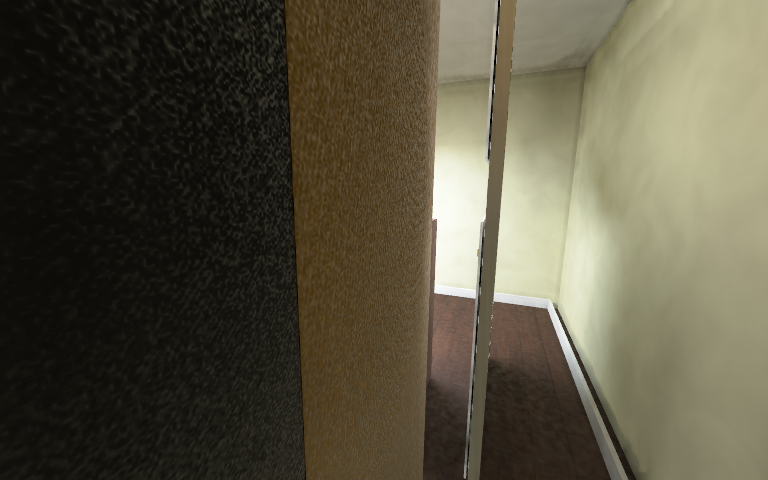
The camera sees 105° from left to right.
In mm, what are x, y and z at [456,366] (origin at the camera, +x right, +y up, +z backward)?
(654, -1141, -2659)

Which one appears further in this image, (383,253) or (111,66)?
(383,253)

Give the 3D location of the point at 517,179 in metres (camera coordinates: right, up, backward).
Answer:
(1.766, 0.800, -3.899)

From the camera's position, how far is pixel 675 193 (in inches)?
58.11

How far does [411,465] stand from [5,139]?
4.326 ft

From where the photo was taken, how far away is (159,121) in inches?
8.61

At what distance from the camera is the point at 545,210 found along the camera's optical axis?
383.6cm

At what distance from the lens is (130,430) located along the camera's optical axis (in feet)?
0.71

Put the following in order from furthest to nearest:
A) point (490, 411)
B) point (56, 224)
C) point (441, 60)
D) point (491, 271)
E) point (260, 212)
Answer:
point (441, 60)
point (490, 411)
point (491, 271)
point (260, 212)
point (56, 224)

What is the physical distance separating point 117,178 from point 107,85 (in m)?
0.06

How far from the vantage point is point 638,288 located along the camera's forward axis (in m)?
1.78

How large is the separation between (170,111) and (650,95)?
253.6cm

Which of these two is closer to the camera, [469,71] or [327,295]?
[327,295]

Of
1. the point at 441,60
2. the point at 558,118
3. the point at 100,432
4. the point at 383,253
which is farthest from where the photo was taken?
the point at 558,118

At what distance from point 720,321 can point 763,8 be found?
3.701 ft

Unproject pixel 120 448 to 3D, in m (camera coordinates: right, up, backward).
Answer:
(-0.188, -0.149, -0.210)

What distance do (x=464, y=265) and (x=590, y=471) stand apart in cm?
282.1

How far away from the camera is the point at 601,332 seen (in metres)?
2.32

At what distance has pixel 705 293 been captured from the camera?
1.21 m

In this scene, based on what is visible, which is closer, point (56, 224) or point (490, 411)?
point (56, 224)

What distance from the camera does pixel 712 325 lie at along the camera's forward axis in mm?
1160

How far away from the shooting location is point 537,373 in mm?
2568

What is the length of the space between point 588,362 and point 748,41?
2375mm
